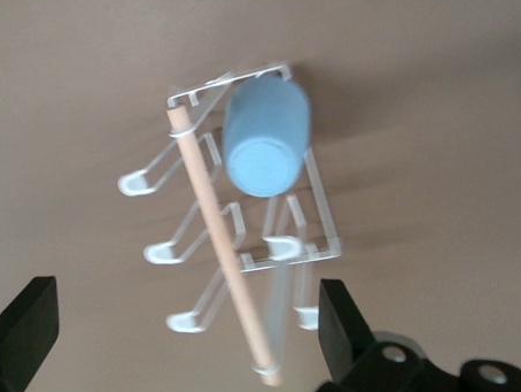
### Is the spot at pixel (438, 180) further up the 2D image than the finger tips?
Yes.

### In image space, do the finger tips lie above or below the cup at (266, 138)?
In the picture, the finger tips are below the cup at (266, 138).

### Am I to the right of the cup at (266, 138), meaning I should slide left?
no

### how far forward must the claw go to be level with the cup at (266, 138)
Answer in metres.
Around 0.163 m to go.

